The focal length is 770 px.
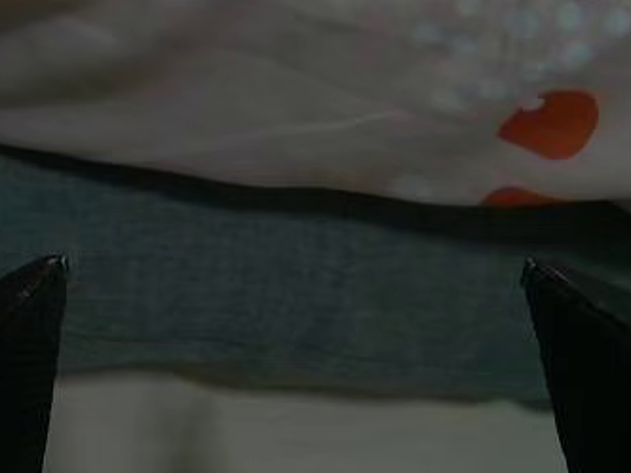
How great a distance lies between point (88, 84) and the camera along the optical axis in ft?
0.601

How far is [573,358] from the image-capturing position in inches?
4.01

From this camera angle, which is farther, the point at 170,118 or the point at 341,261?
the point at 341,261

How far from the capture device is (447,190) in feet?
0.722

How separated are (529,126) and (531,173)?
0.018 m

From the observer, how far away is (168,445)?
32.9 cm

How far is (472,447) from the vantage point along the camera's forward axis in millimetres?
355

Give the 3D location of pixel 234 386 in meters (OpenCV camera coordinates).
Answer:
(-0.036, 0.066, 0.342)

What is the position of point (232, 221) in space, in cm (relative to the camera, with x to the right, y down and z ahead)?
(-2.6, -0.5, 23.9)

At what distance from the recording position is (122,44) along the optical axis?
0.172 m

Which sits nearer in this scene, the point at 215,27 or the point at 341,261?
the point at 215,27

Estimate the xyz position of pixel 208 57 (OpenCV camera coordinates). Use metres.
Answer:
(-0.025, -0.042, 0.176)

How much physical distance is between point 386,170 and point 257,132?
0.123ft

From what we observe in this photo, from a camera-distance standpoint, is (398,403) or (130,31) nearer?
(130,31)

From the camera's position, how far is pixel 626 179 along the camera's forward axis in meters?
0.215

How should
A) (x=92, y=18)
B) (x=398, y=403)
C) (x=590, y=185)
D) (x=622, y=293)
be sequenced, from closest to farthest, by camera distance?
(x=622, y=293), (x=92, y=18), (x=590, y=185), (x=398, y=403)

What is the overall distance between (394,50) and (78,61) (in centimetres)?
7.4

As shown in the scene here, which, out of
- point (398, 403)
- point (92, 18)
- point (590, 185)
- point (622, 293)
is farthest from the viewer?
point (398, 403)

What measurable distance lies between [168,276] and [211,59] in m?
0.082

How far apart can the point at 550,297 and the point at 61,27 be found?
12.0 cm

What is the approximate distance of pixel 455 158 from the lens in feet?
0.684

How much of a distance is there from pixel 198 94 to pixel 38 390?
0.105 m

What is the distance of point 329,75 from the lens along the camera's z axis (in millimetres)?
182
